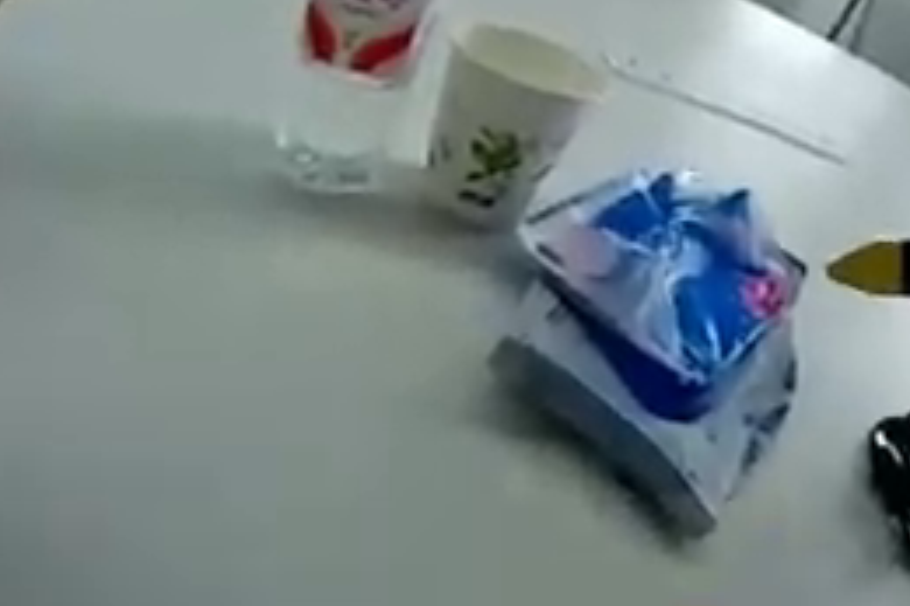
(1) Any idea how wide the paper cup at (509, 117) is?
[1] 2.2 in
[2] 1.3 in
Solution: 1
(2) Which is further into the scene, the round white table at (50, 439) or the blue tissue pack at (656, 327)?
[1] the round white table
[2] the blue tissue pack
Solution: 2
(3) how far between the round white table at (50, 439) and the blue tissue pack at (656, 327)
[1] 8.8 in
[2] 14.1 in
Solution: 1
